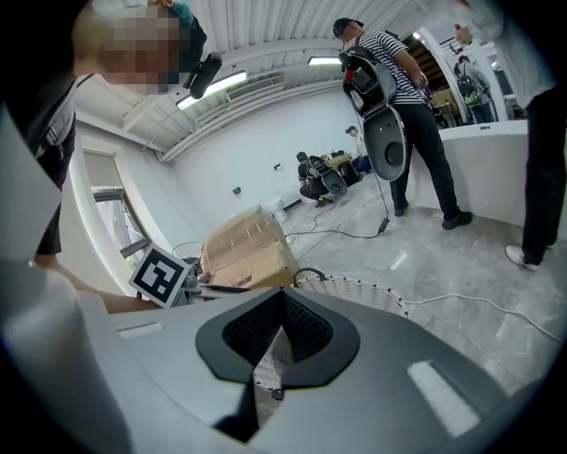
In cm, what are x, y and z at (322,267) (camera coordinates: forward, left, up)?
(102.3, -30.8, -34.9)

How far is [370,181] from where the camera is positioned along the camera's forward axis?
2072 mm

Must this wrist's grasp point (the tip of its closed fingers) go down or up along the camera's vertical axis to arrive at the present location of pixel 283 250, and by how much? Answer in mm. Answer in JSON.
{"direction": "down", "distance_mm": 85}

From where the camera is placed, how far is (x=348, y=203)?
5.886 feet

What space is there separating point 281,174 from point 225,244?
2.525 m

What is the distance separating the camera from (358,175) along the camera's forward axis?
2.406 m

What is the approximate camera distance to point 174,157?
2374mm

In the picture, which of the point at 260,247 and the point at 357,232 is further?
the point at 357,232

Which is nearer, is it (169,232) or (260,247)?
(260,247)

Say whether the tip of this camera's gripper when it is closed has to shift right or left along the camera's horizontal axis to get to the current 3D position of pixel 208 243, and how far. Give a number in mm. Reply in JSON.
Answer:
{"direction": "left", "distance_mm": 547}

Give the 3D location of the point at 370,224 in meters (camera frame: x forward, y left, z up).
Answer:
(1.142, -0.818, -0.009)

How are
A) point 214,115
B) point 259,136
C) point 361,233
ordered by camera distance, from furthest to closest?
point 259,136, point 214,115, point 361,233

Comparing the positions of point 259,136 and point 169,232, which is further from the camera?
point 259,136

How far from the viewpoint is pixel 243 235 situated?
876 mm

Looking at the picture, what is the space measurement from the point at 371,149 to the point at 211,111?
9.848 feet

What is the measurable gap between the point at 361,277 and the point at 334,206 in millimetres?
1382

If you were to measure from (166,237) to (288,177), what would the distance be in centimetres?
266.0

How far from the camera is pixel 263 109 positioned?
2502mm

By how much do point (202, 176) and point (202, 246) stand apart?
2500mm

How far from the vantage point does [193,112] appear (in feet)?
6.017

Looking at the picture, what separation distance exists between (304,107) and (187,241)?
3.912 m

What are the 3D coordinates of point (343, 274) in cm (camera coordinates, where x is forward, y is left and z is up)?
(85.7, -41.0, -35.3)

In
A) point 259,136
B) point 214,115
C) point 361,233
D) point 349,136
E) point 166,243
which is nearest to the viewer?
point 361,233

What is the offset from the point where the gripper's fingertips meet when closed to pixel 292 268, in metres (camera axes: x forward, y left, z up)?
(0.481, -0.044, -0.148)

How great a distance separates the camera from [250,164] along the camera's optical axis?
2.834 m

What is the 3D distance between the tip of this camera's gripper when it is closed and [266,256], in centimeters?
58.6

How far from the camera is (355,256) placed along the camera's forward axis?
93.2 centimetres
